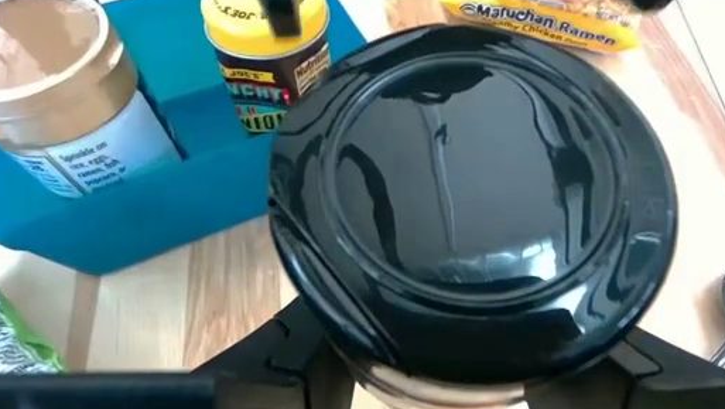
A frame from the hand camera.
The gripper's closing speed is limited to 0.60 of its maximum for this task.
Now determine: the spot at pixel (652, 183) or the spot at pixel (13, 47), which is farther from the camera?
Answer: spot at pixel (13, 47)
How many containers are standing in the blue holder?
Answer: Two containers
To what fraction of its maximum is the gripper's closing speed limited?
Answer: 0.60 of its maximum
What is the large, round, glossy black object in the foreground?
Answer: A black lid on a container
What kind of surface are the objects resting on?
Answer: The objects are resting on a light wooden surface.
